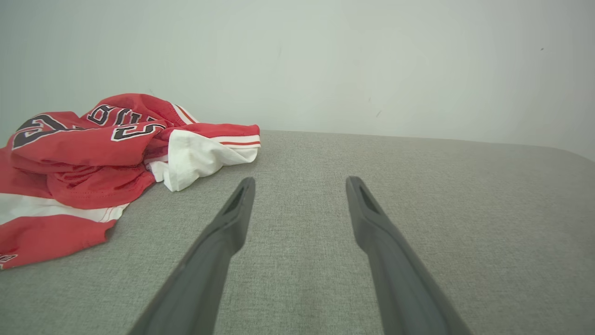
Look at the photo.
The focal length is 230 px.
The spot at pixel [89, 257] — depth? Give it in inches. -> That's 7.8 inches.
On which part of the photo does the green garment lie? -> The garment is red and white rather than green, and it lies on the left side.
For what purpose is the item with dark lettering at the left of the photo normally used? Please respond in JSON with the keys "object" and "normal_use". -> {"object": "garment", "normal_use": "being worn as clothing"}
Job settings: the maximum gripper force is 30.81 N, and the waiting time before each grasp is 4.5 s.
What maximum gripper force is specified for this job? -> 30.81 N
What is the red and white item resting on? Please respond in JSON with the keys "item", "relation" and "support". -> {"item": "red and white fabric item", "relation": "on", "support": "grey textured surface"}
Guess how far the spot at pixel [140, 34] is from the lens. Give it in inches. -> It's about 20.3 inches away.
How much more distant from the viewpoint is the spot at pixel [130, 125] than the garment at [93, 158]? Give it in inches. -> The spot at pixel [130, 125] is 1.5 inches farther back.
